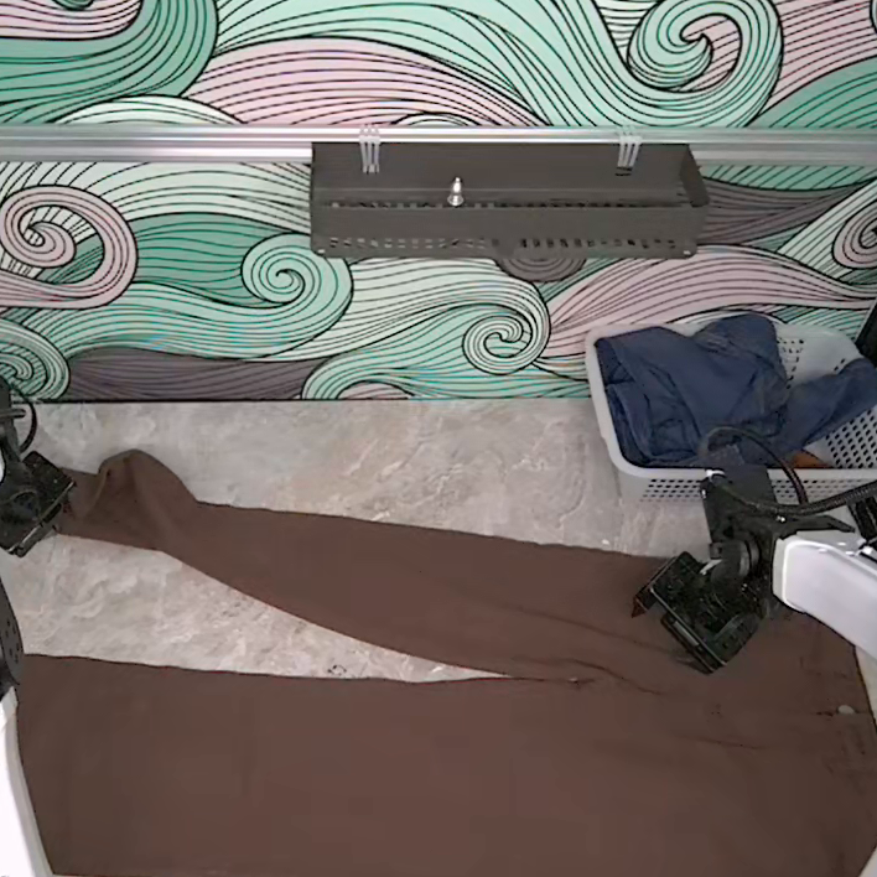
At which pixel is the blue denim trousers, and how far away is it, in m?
(715, 392), 1.148 m
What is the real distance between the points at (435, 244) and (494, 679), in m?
0.507
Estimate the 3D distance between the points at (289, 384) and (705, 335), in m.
0.565
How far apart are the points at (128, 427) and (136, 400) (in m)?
0.056
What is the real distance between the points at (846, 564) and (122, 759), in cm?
69.0
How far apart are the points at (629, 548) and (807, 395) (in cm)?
32.7
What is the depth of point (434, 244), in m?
1.070
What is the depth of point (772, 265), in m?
1.146
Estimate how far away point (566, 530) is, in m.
1.119
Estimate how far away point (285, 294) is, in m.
1.162
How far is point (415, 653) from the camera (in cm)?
99.4
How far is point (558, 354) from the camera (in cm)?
123.3
